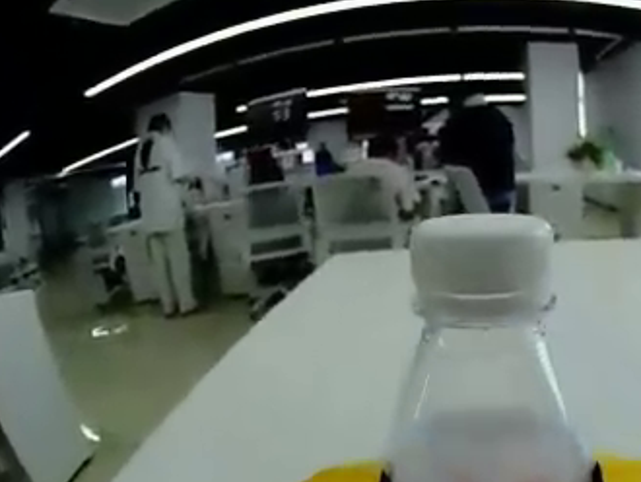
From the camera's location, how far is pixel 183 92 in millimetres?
5206

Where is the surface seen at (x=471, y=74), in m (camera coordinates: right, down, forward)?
(1.917, -2.368, 5.162)

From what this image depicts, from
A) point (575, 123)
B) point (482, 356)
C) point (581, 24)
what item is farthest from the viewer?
point (575, 123)

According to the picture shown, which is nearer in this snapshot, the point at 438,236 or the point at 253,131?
the point at 438,236

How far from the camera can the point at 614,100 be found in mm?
4527

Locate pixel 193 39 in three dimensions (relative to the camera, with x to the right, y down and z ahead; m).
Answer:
(-1.549, -2.100, 3.949)

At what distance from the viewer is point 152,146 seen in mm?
3041

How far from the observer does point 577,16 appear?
393.6 centimetres

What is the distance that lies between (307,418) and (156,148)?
315.5 centimetres

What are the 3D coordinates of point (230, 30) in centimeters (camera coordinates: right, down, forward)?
(-111.3, -212.3, 383.9)

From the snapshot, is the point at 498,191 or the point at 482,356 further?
the point at 498,191

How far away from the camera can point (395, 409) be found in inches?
12.06

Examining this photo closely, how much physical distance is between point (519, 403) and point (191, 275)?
3.47 m

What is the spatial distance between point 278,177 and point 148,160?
112.7 centimetres

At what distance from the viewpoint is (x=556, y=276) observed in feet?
1.77

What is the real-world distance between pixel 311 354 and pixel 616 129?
6.02m

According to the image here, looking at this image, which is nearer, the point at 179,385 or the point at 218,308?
the point at 179,385

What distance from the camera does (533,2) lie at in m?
3.95

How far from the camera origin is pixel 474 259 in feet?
0.25

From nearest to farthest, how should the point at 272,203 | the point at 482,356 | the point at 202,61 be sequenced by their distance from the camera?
the point at 482,356, the point at 272,203, the point at 202,61

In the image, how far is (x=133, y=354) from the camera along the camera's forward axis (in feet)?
8.74

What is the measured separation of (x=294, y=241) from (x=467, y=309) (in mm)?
2730

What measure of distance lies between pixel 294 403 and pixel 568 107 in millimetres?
5753
